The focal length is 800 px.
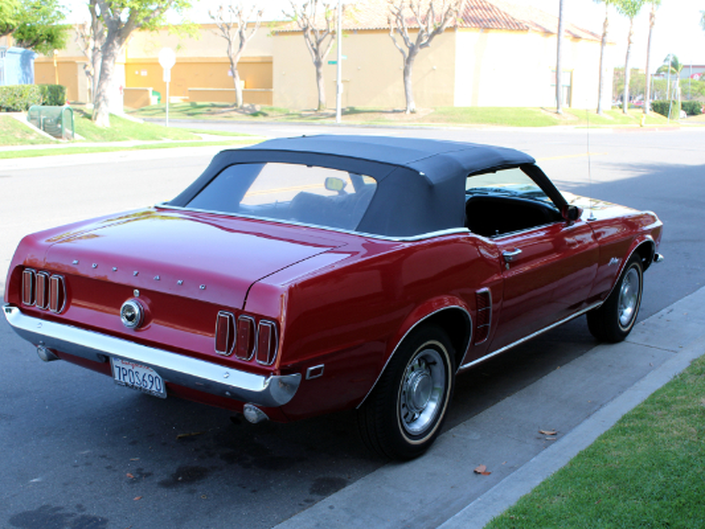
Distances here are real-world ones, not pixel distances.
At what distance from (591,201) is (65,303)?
411cm

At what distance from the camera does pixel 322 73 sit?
176ft

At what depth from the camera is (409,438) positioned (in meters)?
3.97

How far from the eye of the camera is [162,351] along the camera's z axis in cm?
350

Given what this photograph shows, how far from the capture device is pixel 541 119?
144 ft

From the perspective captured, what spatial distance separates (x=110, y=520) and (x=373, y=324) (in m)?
1.40

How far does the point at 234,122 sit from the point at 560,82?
1921cm

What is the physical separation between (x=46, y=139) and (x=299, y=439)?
2084 cm

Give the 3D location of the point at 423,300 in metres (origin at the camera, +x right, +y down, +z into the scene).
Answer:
(0.34, 0.17, 3.80)

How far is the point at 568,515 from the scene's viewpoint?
10.6 feet

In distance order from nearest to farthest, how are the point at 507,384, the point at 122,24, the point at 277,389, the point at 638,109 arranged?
the point at 277,389 < the point at 507,384 < the point at 122,24 < the point at 638,109

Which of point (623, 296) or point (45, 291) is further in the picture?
point (623, 296)

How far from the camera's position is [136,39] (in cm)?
6495

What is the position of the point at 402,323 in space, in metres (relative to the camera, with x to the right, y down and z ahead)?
(0.23, 0.27, 3.68)

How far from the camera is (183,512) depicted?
137 inches

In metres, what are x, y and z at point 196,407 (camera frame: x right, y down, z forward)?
(-0.91, 0.83, 4.63)

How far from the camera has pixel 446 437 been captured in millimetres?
4386

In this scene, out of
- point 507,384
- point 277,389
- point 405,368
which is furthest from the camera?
point 507,384

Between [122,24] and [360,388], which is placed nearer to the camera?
[360,388]

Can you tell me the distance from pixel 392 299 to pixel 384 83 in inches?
1976

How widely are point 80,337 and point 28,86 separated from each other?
24.2 metres

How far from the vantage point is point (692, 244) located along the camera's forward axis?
10387 millimetres

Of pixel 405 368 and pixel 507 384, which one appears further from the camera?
pixel 507 384
